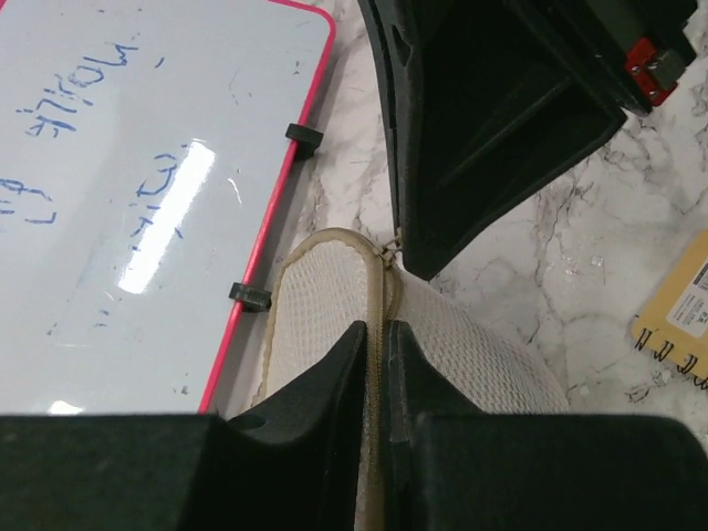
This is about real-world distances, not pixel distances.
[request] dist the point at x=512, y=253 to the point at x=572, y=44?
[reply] Approx. 227 millimeters
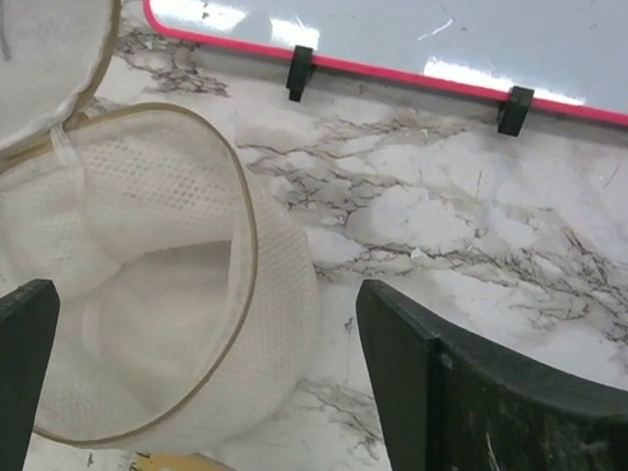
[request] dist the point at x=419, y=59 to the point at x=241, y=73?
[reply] Approx. 139 millimeters
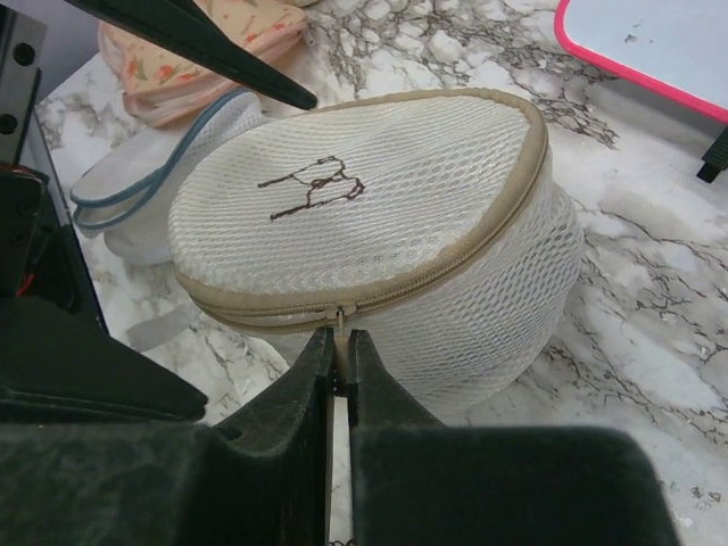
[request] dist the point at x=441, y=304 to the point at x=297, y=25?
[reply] Approx. 366 millimeters
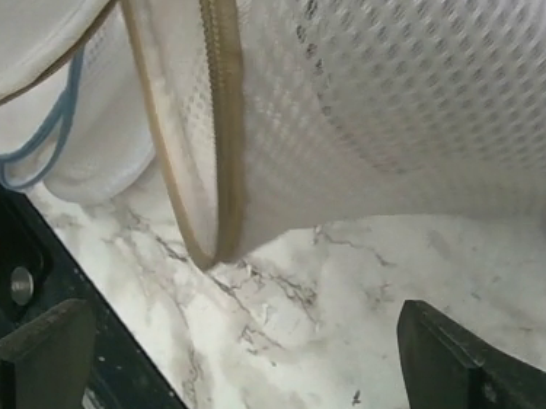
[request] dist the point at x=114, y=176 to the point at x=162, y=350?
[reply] Approx. 115 millimeters
